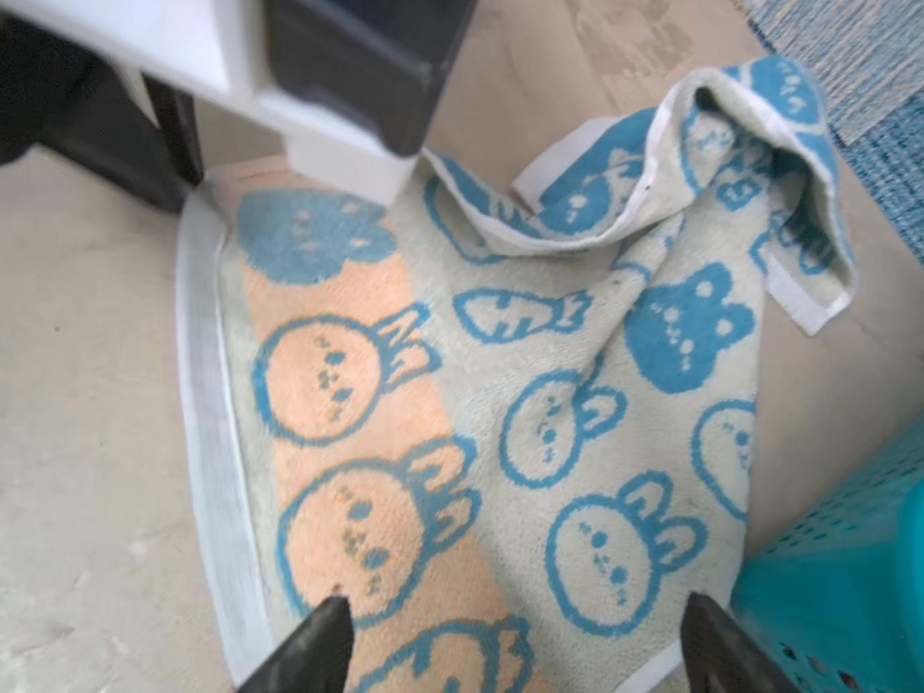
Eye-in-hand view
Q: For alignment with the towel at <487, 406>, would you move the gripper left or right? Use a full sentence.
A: Relative to the gripper, the towel at <487, 406> is on the left.
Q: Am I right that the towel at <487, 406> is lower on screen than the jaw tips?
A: No.
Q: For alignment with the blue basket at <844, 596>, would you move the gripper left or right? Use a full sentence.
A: Relative to the gripper, the blue basket at <844, 596> is on the right.
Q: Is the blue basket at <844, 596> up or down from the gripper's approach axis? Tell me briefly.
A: It's down.
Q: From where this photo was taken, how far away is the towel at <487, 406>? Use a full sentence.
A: In this image, the depth of the towel at <487, 406> is roughly 18.5 cm.
